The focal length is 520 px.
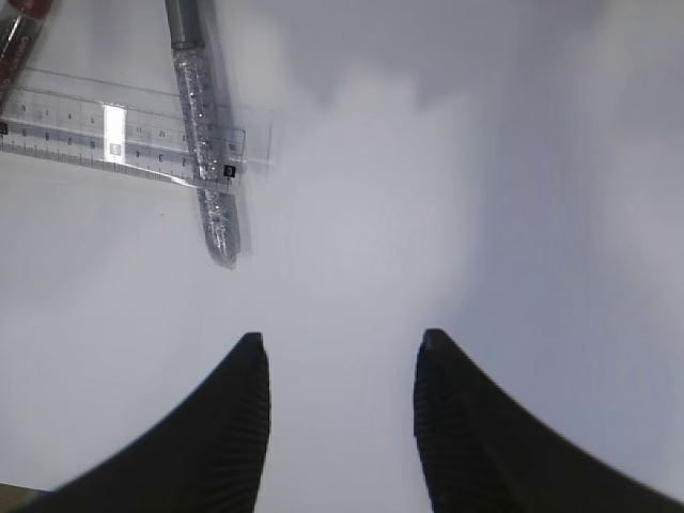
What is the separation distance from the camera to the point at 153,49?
0.739 ft

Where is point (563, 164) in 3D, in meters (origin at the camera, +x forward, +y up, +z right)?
(0.229, 0.031, 0.095)

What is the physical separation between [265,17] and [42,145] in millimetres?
114

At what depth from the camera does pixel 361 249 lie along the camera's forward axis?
0.250m

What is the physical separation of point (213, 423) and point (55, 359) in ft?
0.816

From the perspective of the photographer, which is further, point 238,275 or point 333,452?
point 333,452

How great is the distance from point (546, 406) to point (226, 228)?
18.5 cm

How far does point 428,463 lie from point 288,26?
0.584 ft

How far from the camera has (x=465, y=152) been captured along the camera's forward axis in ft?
0.755

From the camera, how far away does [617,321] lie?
25.2 cm

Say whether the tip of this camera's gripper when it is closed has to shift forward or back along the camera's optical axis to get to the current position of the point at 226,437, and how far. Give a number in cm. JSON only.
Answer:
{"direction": "back", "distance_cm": 4.0}

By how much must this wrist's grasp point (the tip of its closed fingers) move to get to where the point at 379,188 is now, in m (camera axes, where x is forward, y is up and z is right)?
(0.118, 0.047, 0.017)

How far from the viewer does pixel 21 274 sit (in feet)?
0.882

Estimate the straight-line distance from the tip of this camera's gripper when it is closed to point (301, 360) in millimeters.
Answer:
159

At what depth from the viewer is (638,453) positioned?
277 mm

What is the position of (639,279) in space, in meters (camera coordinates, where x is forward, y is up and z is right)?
(0.244, -0.020, 0.136)

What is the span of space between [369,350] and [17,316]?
18.5 cm

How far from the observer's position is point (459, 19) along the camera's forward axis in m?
0.213

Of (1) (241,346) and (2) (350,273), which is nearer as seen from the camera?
(1) (241,346)

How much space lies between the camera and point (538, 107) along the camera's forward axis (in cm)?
22.2

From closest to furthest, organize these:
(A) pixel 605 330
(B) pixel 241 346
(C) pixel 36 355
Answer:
(B) pixel 241 346 < (A) pixel 605 330 < (C) pixel 36 355

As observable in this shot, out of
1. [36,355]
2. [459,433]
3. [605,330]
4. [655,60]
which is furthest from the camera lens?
[36,355]

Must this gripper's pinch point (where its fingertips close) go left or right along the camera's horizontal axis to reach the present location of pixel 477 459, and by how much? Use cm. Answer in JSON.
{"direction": "right", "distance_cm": 2.0}

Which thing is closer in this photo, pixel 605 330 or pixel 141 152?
pixel 141 152

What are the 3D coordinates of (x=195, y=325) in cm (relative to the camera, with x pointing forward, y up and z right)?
(27.1, -4.6, -7.7)

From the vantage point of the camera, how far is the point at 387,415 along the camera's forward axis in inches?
11.08
